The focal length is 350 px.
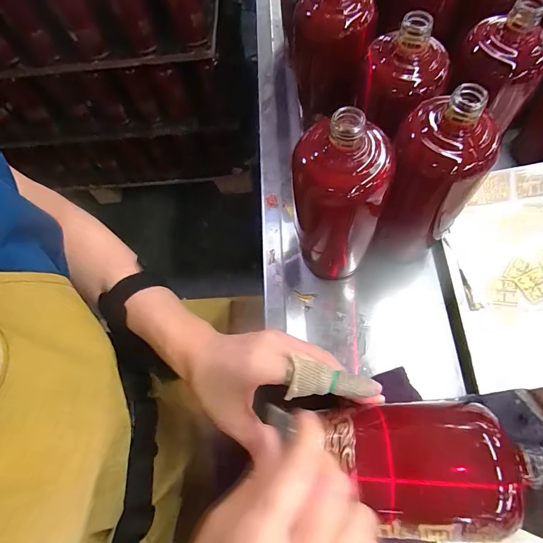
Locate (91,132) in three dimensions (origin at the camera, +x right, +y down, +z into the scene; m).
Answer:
(-0.540, -0.417, 1.123)

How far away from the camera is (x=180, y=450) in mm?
360

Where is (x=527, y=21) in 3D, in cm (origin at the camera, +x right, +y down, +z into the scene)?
(21.6, -20.9, 29.0)

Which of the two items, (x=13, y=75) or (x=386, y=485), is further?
(x=13, y=75)

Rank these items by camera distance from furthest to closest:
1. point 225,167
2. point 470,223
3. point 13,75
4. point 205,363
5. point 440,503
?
point 225,167 → point 13,75 → point 470,223 → point 205,363 → point 440,503

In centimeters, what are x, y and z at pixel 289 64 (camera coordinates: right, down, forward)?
(2.9, -30.2, 52.9)

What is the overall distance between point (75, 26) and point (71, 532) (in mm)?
968

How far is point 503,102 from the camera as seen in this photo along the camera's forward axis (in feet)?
1.081

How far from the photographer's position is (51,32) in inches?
32.79

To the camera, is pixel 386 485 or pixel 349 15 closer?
pixel 386 485

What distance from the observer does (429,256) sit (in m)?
0.402

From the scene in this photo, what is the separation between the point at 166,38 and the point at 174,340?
81.0 centimetres

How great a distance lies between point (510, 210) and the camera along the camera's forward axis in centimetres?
40.2

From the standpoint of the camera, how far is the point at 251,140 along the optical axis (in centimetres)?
114.4

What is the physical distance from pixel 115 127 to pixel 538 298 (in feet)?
3.790

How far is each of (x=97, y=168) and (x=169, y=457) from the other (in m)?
1.121

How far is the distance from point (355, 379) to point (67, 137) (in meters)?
1.222

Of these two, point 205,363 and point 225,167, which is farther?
point 225,167

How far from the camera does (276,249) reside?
419mm

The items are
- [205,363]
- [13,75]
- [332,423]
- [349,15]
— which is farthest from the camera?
[13,75]

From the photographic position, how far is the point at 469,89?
24.7 cm

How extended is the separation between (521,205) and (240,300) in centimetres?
38.5

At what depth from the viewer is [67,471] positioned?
184 millimetres
